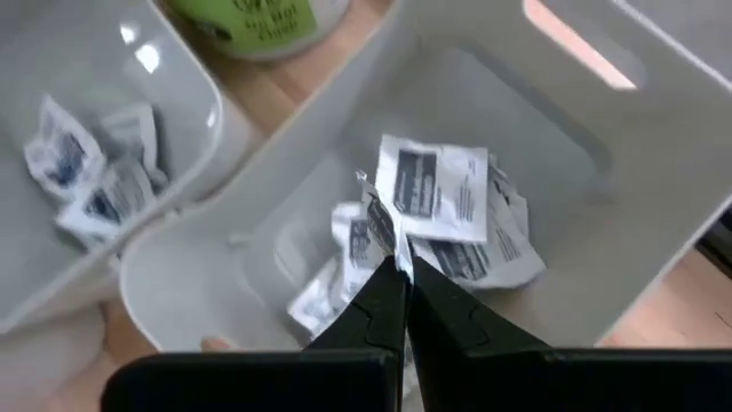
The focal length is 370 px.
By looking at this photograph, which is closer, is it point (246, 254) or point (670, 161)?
point (670, 161)

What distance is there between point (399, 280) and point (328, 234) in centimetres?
12.0

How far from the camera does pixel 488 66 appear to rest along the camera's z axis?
198mm

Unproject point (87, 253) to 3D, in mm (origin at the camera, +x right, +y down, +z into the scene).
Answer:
(-161, 27, 207)

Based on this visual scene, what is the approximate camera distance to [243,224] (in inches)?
7.52

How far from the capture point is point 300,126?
0.16 m

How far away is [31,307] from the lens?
0.13m

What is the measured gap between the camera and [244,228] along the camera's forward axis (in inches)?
7.67

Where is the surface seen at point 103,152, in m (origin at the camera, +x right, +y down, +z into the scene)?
(-0.148, -0.029, 0.201)

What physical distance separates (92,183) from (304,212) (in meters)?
0.12

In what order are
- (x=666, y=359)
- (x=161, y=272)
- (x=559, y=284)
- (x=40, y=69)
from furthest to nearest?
1. (x=40, y=69)
2. (x=559, y=284)
3. (x=161, y=272)
4. (x=666, y=359)

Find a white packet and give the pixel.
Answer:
[383,229]

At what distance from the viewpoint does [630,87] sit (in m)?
0.14

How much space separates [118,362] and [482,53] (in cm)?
26.4

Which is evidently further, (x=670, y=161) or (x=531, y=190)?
(x=531, y=190)

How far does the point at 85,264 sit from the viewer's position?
0.424ft

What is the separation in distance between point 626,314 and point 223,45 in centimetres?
21.5

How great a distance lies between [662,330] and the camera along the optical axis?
0.612 ft
